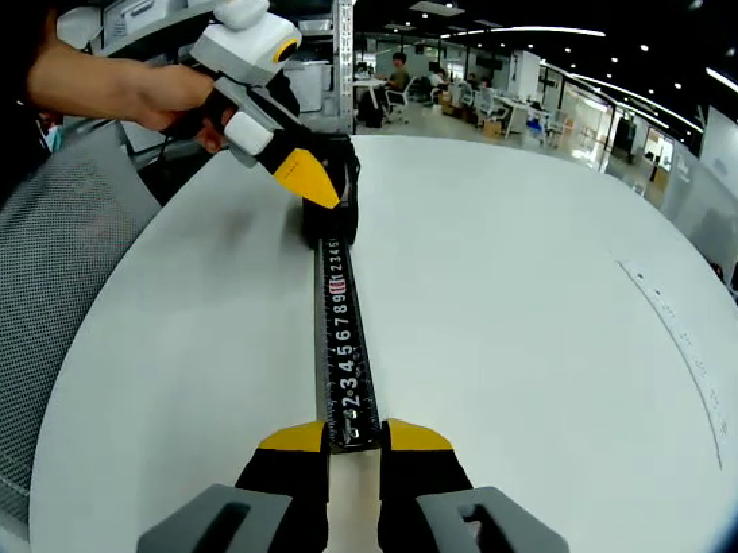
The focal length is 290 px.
depth reading for the point at (131, 174) (cm)	26.3
the case at (329, 208) depth (from camera) (cm)	21.1
larger camera distance the point at (489, 246) or the point at (244, 328)	point at (489, 246)
farther item, the point at (472, 255) vs the point at (288, 370)	point at (472, 255)
depth to the point at (499, 78) (cm)	435.1
range to the point at (230, 441) (cm)	11.2
